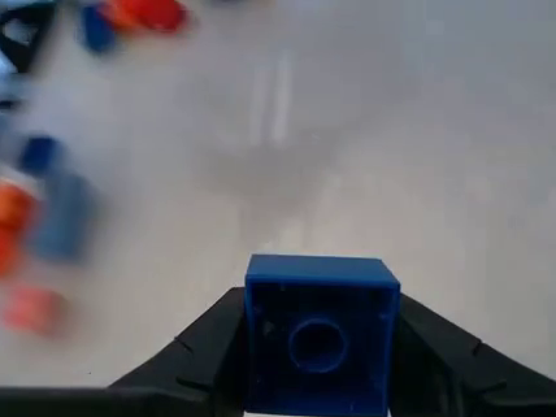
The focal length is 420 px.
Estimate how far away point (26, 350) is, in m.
0.319
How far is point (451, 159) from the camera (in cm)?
30.6
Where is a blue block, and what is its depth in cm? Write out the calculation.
Location: (322, 299)
Opposite edges: (249, 334), (390, 339)
Span in the image = √((390 - 249)² + (339 - 334)²) = 141 px
Actual span ≈ 3.0 cm
Distance from the camera = focal length × actual span / span in the image = 420 × 3.0 / 141 = 8.9 cm
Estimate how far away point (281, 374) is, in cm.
8.8
